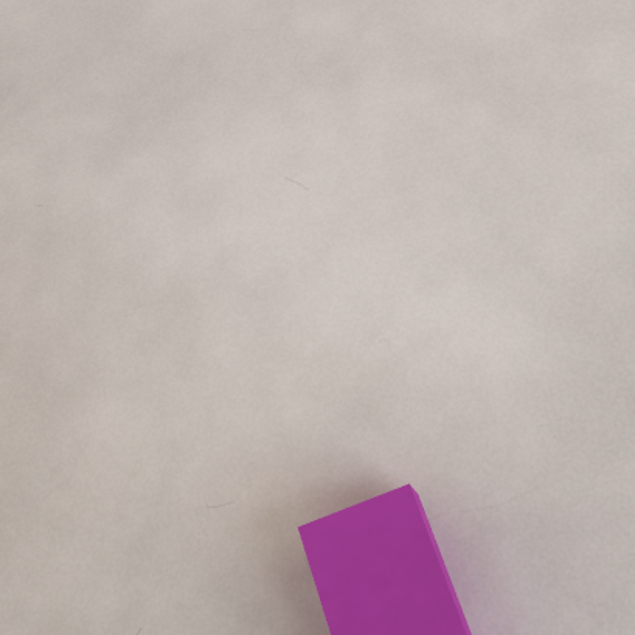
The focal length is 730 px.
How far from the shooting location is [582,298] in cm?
15.2

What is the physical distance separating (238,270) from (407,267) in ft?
0.133

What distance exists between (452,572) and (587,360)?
5.1 cm

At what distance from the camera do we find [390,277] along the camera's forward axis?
6.48 inches

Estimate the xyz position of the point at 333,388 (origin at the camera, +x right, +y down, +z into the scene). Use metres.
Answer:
(0.003, 0.016, 0.158)

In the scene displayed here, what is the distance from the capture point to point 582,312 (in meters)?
0.151

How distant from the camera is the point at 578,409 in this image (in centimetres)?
14.4

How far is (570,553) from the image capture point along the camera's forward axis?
5.32 inches

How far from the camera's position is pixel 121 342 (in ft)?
0.574

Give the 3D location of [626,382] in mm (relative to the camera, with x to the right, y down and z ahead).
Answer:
(62, 13, 144)

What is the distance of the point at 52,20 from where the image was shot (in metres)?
0.220

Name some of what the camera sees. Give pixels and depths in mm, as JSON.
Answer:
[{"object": "block", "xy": [401, 634], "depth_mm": 123}]

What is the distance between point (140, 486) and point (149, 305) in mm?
43

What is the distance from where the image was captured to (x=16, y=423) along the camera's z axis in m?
0.174
